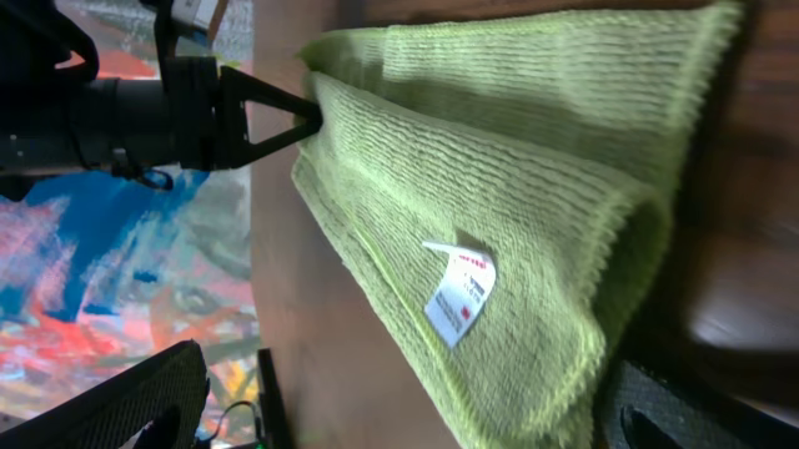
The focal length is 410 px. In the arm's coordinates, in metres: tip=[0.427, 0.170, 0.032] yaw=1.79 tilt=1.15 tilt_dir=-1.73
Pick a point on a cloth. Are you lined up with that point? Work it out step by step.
Cloth: at (497, 147)
Spot straight below the gripper: (511, 347)
Gap right in the picture: about -0.005 m
Gap up in the picture: about 0.053 m
Picture right, in the arm's axes = (cos(yaw), sin(yaw)) = (cos(1.79), sin(1.79)) = (-0.217, 0.976)
Picture up, in the arm's axes = (-sin(yaw), cos(yaw)) = (-0.976, -0.217)
Move = gap right * picture right + gap up * picture up = -0.005 * (-0.217, 0.976) + 0.053 * (-0.976, -0.217) = (-0.051, -0.016) m
Target = tip + move = (0.427, 0.170) + (-0.051, -0.016) = (0.376, 0.154) m
Length of the move = sqrt((-0.051)^2 + (-0.016)^2) = 0.053 m
Lined up (within 0.02 m)? 0.053 >= 0.02, so no
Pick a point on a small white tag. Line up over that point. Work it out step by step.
Small white tag: at (453, 307)
Spot straight below the gripper: (511, 347)
Gap right in the picture: about -0.028 m
Gap up in the picture: about 0.004 m
Picture right, in the arm's axes = (cos(yaw), sin(yaw)) = (cos(1.79), sin(1.79)) = (-0.217, 0.976)
Picture up, in the arm's axes = (-sin(yaw), cos(yaw)) = (-0.976, -0.217)
Move = gap right * picture right + gap up * picture up = -0.028 * (-0.217, 0.976) + 0.004 * (-0.976, -0.217) = (0.002, -0.028) m
Target = tip + move = (0.427, 0.170) + (0.002, -0.028) = (0.429, 0.142) m
Length of the move = sqrt(0.002^2 + (-0.028)^2) = 0.028 m
Lined up before the move (within 0.02 m)? 0.028 >= 0.02, so no
